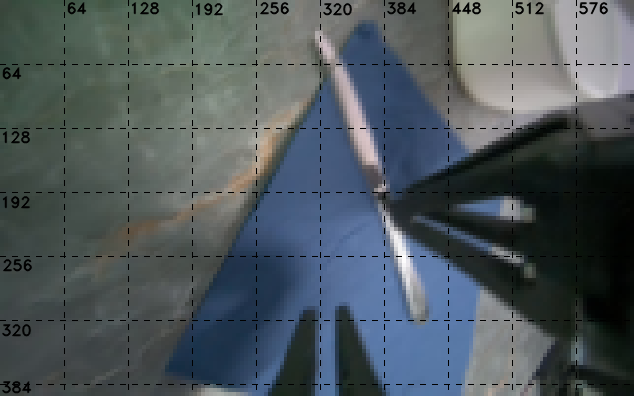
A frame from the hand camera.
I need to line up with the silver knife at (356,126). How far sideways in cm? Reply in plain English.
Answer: 2.3 cm right, more or less.
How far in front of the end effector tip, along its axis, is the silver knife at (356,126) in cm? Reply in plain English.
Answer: 7.6 cm along the approach axis.
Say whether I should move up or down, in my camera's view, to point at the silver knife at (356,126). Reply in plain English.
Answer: Up, as the camera sees it.
